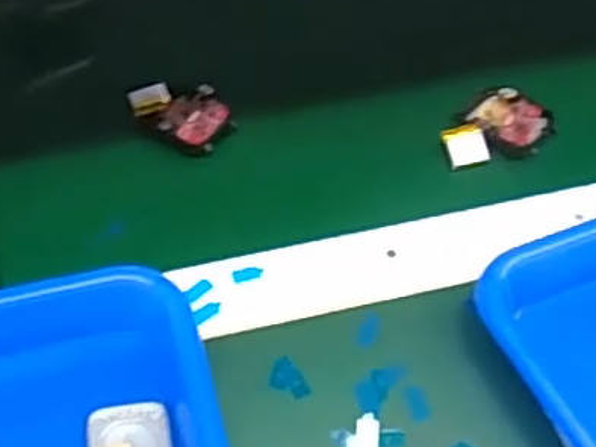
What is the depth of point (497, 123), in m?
0.464
